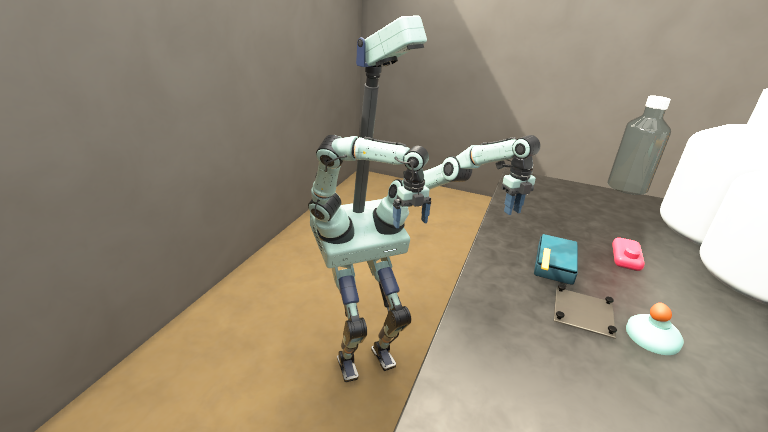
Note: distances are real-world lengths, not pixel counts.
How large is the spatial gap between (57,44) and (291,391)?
1671mm

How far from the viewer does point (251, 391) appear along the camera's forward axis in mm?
1964

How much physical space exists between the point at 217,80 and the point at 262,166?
0.67 m

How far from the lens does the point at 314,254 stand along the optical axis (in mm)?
2954

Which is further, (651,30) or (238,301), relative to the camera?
(651,30)

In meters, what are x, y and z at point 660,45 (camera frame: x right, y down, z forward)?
(1.916, -1.181, 2.933)

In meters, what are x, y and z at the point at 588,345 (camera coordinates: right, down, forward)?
(0.606, 0.384, 1.255)

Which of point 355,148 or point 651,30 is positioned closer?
point 355,148

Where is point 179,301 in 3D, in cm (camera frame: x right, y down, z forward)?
(-113.9, 47.6, 235.8)

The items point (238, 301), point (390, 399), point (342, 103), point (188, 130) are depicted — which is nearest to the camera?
point (390, 399)

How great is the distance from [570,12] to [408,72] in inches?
51.73

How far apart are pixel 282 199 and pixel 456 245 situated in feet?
4.36

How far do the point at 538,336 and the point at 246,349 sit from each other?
151.7 centimetres

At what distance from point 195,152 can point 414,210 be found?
1.88 metres

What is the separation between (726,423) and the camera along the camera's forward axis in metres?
1.05

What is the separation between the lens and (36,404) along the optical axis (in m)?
1.73

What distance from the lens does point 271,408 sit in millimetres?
1893

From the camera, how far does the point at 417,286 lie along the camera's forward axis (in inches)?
106.29

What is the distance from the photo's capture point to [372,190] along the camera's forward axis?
389.3cm

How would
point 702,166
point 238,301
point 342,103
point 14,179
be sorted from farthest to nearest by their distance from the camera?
point 342,103
point 238,301
point 702,166
point 14,179

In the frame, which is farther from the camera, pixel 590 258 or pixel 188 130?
pixel 188 130

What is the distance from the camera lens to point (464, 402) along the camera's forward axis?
1063 mm

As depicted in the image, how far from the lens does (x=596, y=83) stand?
318.0cm
